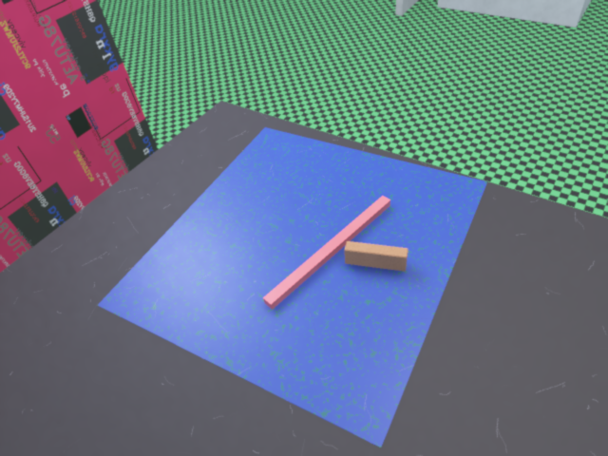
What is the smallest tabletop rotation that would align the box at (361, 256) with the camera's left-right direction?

14 degrees.

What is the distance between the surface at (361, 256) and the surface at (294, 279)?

66 millimetres.

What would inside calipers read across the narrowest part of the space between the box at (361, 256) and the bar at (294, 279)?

10 millimetres.

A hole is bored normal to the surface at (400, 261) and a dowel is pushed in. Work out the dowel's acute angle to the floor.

1 degree.

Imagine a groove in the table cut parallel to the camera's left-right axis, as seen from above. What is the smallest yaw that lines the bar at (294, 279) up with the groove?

45 degrees.

